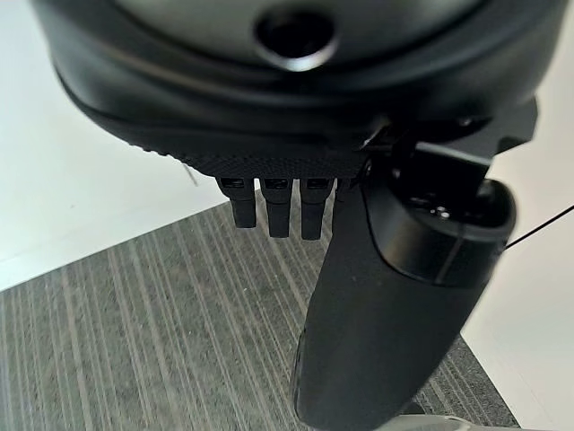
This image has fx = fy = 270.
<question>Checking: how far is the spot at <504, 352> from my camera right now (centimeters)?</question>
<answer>48.8 cm</answer>
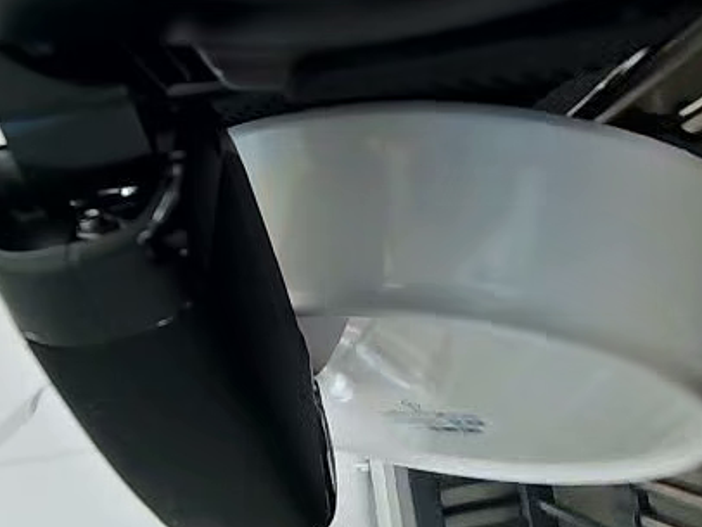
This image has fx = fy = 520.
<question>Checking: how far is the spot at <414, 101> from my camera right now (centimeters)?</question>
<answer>8.4 cm</answer>
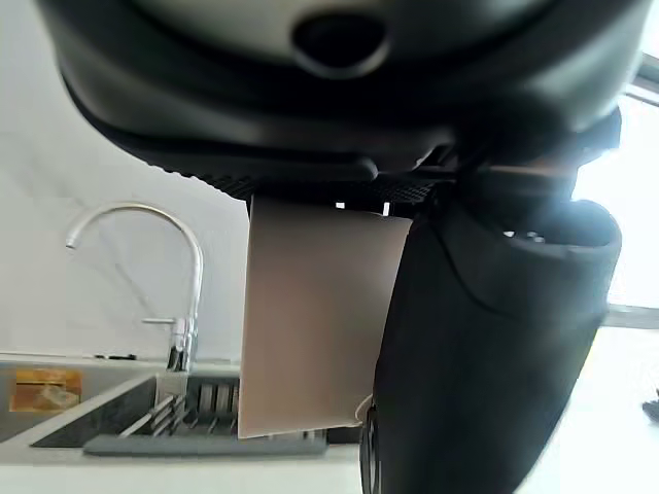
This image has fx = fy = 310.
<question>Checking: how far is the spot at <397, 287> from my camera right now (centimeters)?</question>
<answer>7.8 cm</answer>
